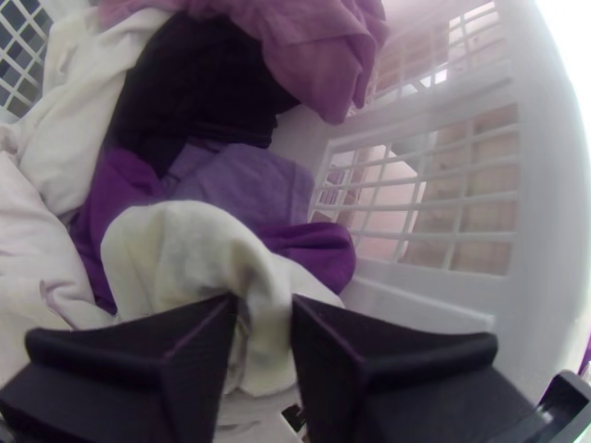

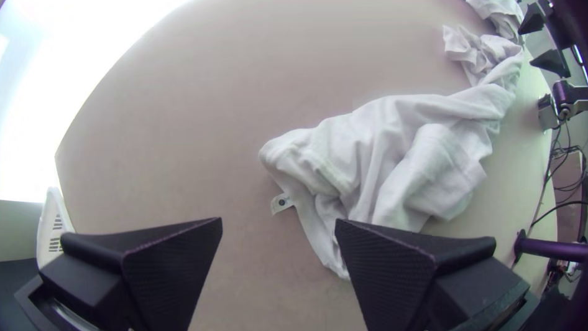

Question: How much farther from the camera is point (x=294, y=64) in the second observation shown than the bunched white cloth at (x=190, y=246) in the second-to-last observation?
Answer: 14.2 centimetres

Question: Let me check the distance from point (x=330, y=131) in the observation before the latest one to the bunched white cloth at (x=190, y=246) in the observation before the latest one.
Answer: approximately 21.1 centimetres

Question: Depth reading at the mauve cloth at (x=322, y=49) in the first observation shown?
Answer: approximately 19.4 centimetres

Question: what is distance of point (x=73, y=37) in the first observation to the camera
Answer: approximately 15.6 centimetres

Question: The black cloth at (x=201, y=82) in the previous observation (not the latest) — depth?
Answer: approximately 20.2 centimetres

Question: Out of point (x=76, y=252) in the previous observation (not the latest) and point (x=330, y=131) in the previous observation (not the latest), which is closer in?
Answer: point (x=76, y=252) in the previous observation (not the latest)

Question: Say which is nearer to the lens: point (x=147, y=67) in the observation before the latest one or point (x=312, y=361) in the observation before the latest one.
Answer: point (x=312, y=361) in the observation before the latest one

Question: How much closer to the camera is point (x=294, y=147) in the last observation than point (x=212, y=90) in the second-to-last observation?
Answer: 2.7 centimetres

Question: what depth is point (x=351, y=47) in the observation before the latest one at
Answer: approximately 19.4 centimetres

